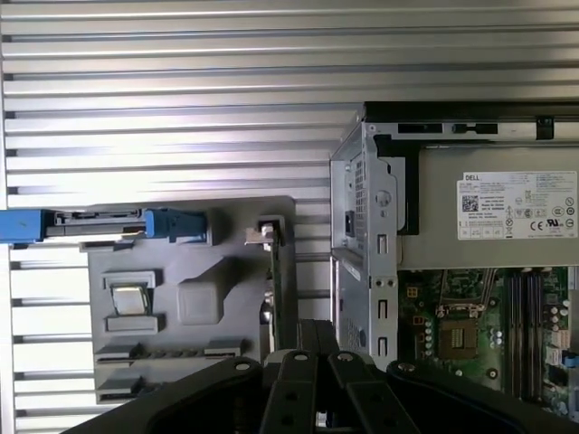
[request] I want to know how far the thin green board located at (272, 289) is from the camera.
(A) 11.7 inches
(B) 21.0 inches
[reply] A
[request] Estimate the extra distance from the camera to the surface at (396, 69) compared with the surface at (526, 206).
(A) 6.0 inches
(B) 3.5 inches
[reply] A
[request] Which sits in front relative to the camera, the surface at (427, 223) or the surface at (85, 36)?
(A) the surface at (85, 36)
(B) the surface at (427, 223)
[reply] B
